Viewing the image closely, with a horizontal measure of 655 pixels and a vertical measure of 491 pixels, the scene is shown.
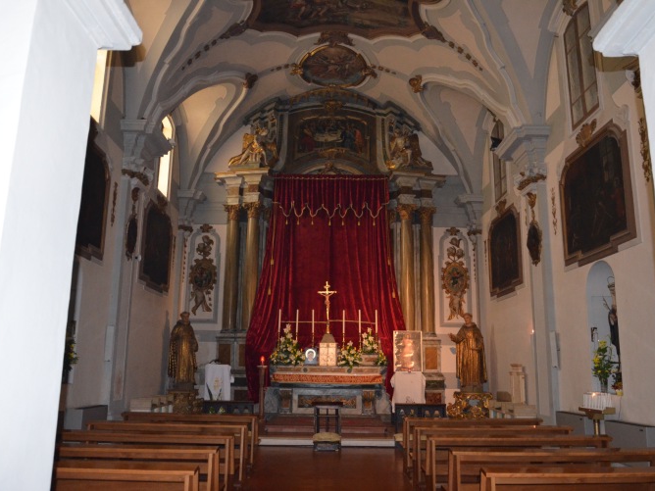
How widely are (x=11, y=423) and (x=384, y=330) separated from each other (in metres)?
13.1

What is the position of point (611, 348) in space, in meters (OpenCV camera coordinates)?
(4.29, 1.56, 9.23)

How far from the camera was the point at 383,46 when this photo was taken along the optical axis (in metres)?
14.0

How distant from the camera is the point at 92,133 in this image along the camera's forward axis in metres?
9.73

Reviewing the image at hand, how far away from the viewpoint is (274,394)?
44.3 ft

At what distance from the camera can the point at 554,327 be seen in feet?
34.5

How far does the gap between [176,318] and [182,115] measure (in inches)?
200

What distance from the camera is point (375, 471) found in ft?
26.1

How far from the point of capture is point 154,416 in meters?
8.36

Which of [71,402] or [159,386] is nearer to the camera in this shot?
[71,402]

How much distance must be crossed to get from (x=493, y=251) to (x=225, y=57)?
7.61 meters

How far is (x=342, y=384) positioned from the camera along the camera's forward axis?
525 inches

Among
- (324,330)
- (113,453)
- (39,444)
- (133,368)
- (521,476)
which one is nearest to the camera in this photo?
(39,444)

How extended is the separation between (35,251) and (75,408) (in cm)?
763

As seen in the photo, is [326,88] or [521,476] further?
[326,88]

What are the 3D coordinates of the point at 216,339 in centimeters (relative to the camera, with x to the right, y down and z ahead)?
(-274, 232, 1502)

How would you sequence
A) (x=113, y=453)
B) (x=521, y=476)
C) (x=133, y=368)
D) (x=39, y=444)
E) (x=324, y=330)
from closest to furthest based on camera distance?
(x=39, y=444) < (x=521, y=476) < (x=113, y=453) < (x=133, y=368) < (x=324, y=330)

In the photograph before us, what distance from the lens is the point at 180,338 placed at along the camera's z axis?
13.7 meters

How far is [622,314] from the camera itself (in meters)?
8.30

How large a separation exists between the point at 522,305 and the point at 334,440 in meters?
4.94

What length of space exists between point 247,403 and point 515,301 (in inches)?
240

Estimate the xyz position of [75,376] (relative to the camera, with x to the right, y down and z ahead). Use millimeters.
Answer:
(-3862, 2017, 9353)
